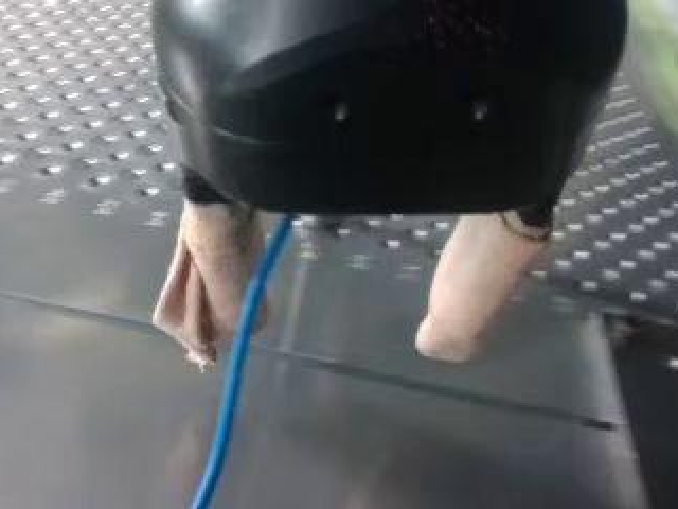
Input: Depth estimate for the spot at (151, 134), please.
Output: 290 millimetres
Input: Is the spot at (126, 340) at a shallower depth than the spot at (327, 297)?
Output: yes
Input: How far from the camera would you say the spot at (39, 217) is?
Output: 232 millimetres
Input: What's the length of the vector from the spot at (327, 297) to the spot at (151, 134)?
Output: 123 millimetres
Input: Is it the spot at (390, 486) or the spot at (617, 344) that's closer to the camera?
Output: the spot at (390, 486)
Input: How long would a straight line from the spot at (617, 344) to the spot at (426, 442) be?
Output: 87 millimetres
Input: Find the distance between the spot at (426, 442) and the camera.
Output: 187 millimetres
